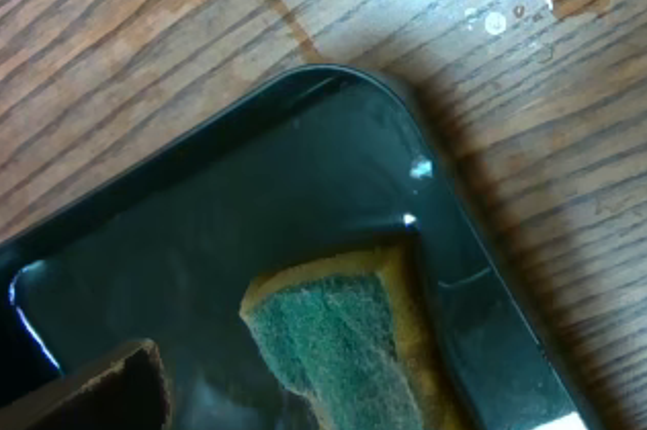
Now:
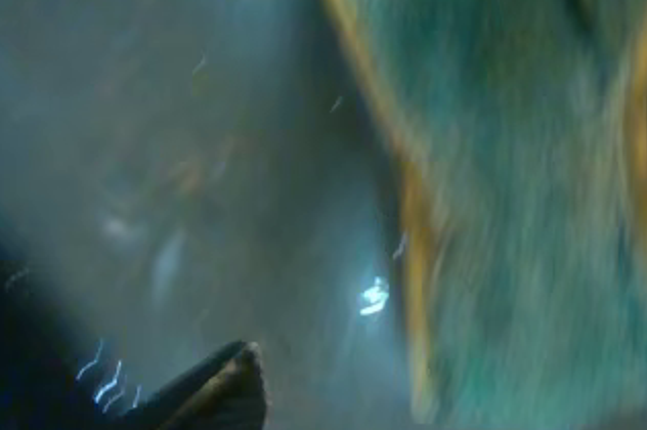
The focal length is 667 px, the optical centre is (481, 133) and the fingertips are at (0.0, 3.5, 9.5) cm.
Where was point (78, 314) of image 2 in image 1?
out of view
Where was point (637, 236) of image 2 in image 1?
[429, 428]
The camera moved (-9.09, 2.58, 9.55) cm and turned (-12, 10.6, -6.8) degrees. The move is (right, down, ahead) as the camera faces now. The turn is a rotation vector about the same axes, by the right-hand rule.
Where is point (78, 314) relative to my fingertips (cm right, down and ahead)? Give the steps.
Match in image 1: out of view, so can't triangulate
Depth by eye ≈ 14.6 cm
Right of the camera = (x − centre x) × depth ÷ focal length = (78 − 481) × 14.6 ÷ 667 = -8.8 cm
Down from the camera = (y − centre y) × depth ÷ focal length = (314 − 133) × 14.6 ÷ 667 = 4.0 cm
Offset = (right, down, depth) − fingertips = (-8.8, 4.0, 14.6) − (0.0, 3.5, 9.5) = (-8.8, 0.5, 5.1) cm
If I closed now, would that point be between the fingertips? no
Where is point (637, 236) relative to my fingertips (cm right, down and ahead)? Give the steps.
Match in image 1: (429, 428)
Lens distortion: small
Corrected for the turn = (429, 428) rotated by (12, -10.6, 6.8) degrees = (283, 265)
Shift in x = 283 − 637 = -354 px
Pixels from centre = 283 − 481 = -198 px
Depth = (focal length × move right − pixels from centre × move ahead) ÷ shift = (667 × (-9.09) − (-198) × 9.55) ÷ (-354) = (-6063.03 − (-1890.9)) ÷ (-354) = -4172.13 ÷ (-354) = 11.8 cm
Right of the camera = (x − centre x) × depth ÷ focal length = (637 − 481) × 11.8 ÷ 667 = 2.8 cm
Down from the camera = (y − centre y) × depth ÷ focal length = (236 − 133) × 11.8 ÷ 667 = 1.8 cm
Offset = (right, down, depth) − fingertips = (2.8, 1.8, 11.8) − (0.0, 3.5, 9.5) = (2.8, -1.7, 2.3) cm
If I closed now, would that point be between the fingertips? no
